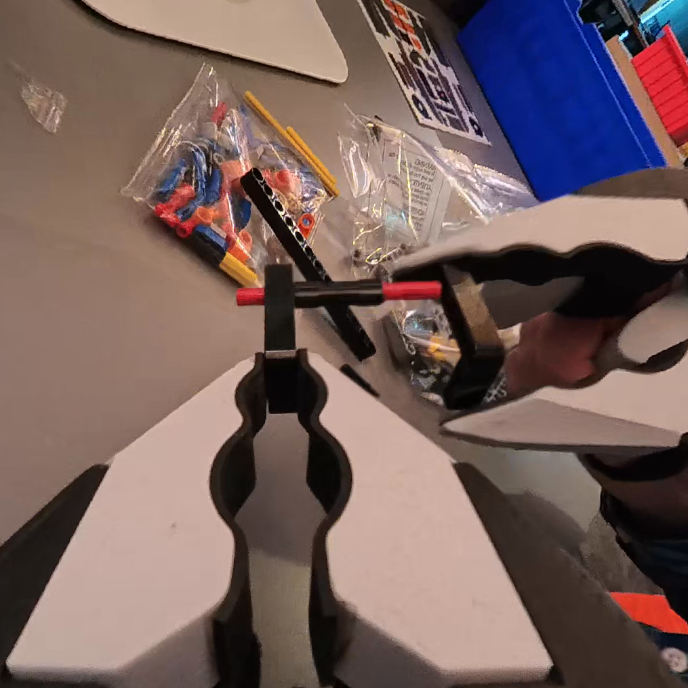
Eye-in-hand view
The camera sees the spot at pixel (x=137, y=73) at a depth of 10 inches.
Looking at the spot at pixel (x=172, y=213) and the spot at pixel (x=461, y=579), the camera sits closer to the spot at pixel (x=461, y=579).
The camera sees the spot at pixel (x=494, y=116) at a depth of 27 inches.
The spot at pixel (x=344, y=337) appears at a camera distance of 11 inches.
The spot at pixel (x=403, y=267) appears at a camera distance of 7 inches.
